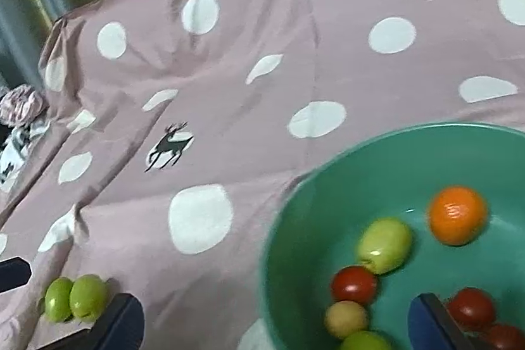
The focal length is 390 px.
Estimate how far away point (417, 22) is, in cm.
50.1
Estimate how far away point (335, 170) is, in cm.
26.2
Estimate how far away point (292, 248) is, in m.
0.242
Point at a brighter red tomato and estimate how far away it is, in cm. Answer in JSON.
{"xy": [353, 283], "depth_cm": 24.8}
